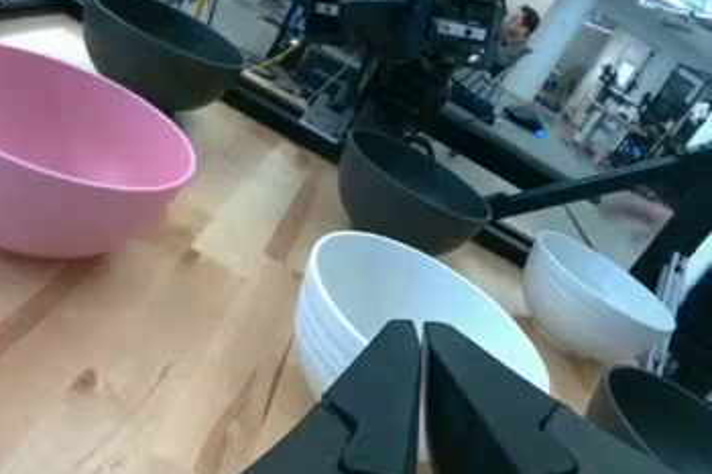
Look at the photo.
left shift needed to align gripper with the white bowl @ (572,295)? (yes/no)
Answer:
No.
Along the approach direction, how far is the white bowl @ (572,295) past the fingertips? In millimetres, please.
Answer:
~337 mm.
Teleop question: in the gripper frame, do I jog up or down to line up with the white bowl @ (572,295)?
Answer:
Down.
